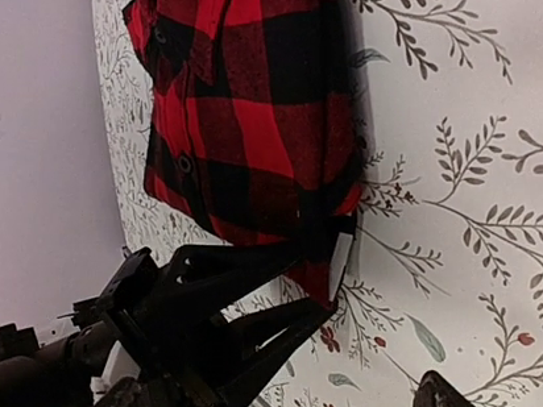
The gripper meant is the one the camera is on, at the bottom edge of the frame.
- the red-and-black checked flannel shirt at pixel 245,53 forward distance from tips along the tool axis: 148 millimetres.
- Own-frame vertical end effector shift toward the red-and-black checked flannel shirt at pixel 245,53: Up.
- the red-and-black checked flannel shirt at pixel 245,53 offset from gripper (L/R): Left 13 millimetres.
